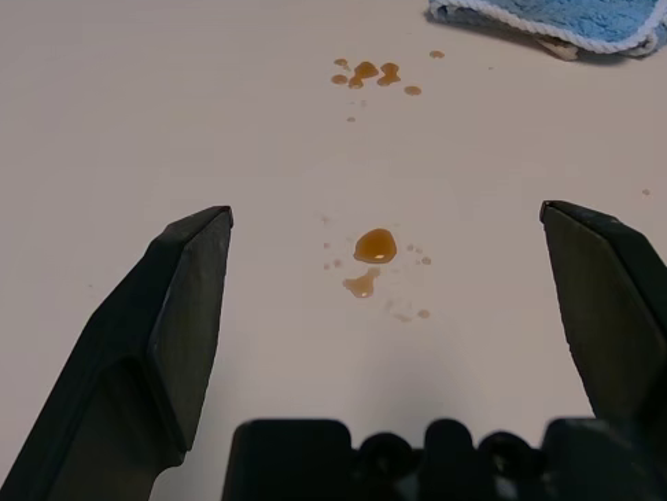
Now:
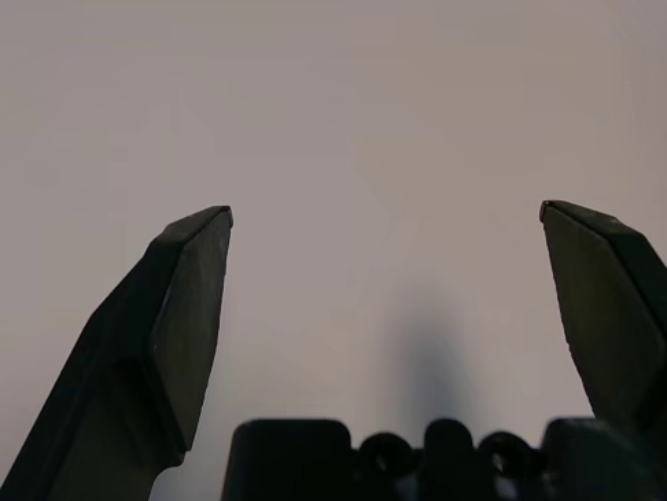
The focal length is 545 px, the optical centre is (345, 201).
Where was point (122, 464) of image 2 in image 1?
on the gripper
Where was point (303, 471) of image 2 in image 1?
on the gripper
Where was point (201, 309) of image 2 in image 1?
on the gripper
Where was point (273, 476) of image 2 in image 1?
on the gripper
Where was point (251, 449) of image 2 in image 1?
on the gripper
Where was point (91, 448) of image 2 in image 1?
on the gripper
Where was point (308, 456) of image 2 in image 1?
on the gripper
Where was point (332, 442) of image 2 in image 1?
on the gripper
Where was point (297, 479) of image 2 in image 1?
on the gripper
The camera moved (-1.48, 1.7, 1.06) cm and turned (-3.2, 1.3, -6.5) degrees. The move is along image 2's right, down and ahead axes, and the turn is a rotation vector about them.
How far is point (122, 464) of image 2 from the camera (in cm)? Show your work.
Match in image 1: it moves with the camera, so can't triangulate
Depth by eye ≈ 7.5 cm
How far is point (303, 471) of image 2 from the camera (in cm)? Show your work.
Match in image 1: it moves with the camera, so can't triangulate
Depth by eye ≈ 5.9 cm
